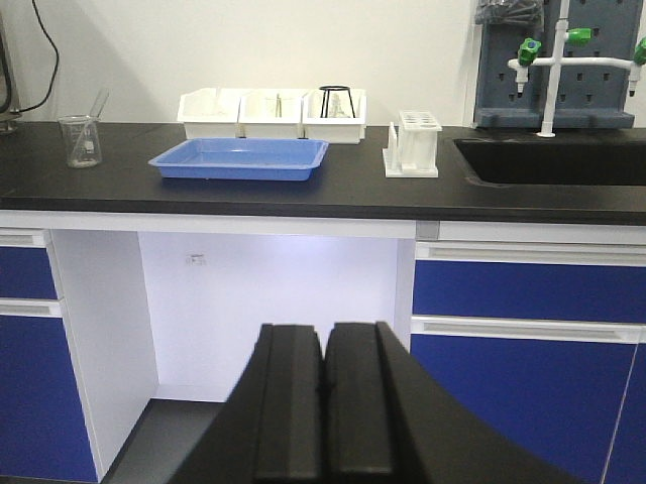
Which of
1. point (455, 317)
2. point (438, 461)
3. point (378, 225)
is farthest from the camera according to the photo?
point (455, 317)

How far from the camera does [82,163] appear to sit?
104.6cm

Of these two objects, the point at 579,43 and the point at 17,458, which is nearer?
the point at 17,458

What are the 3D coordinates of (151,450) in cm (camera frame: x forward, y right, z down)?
(129.3, -43.3, 57.0)

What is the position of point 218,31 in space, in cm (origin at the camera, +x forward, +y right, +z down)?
(144.4, -29.5, -55.7)

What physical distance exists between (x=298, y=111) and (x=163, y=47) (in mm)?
529

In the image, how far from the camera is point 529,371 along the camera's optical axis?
0.912 metres

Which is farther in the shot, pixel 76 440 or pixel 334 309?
pixel 334 309

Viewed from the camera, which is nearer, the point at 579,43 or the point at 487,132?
the point at 579,43

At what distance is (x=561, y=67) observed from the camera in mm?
1364

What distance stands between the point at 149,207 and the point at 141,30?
2.787 ft

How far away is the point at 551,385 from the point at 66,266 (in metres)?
0.932

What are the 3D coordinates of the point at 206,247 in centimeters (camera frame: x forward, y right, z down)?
(128.1, -29.4, 5.4)

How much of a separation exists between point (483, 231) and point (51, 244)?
76.8cm

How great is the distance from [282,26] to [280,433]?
1475mm

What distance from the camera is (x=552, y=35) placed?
1333 millimetres

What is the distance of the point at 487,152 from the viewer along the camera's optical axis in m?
1.282

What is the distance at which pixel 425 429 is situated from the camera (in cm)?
7.5

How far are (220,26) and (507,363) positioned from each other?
1153mm

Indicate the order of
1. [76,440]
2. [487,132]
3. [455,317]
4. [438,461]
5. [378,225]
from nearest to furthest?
[438,461] → [378,225] → [455,317] → [76,440] → [487,132]

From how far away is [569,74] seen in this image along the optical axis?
1.370 meters

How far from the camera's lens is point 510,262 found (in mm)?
839

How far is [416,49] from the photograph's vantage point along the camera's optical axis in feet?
4.623
